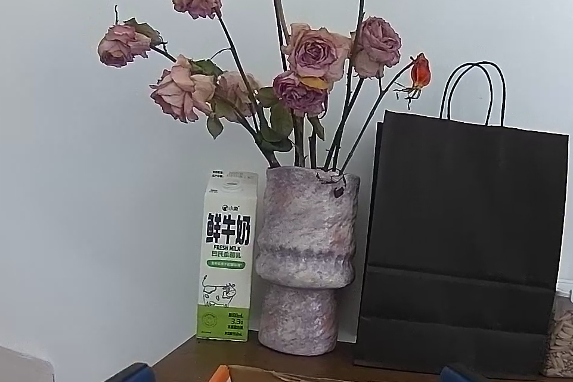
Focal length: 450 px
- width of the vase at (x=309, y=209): 5.0 in
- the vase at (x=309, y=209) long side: 9.4 in
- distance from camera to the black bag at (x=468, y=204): 20.8 in
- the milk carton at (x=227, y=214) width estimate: 2.7 in
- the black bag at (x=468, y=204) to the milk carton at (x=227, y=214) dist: 12.4 in
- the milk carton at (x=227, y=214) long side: 9.1 in
